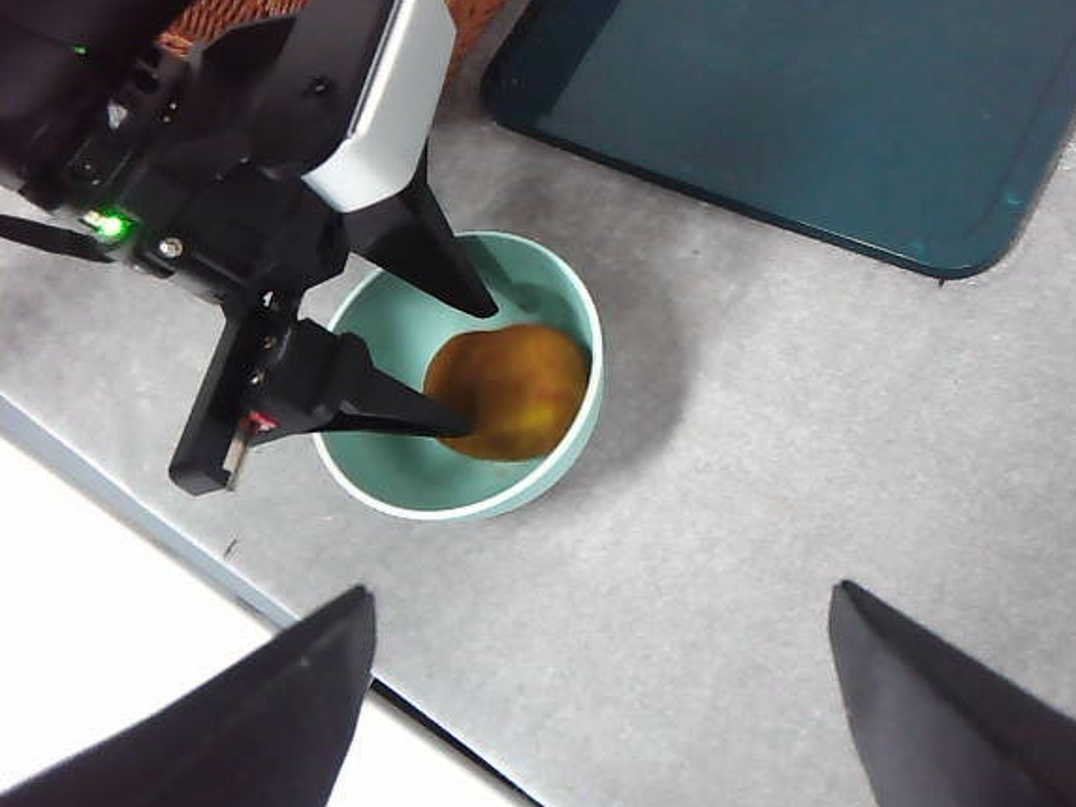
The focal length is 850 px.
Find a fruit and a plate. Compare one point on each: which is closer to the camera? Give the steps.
Fruit: pixel (527, 390), depth ≈ 32.8 cm
Plate: pixel (813, 98), depth ≈ 38.8 cm
Comparison: 32.8 < 38.8
Answer: fruit
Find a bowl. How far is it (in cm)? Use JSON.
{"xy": [392, 490], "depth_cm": 32.5}
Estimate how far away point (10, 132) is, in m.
0.20
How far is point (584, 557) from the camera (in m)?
0.34
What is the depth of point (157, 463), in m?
0.41
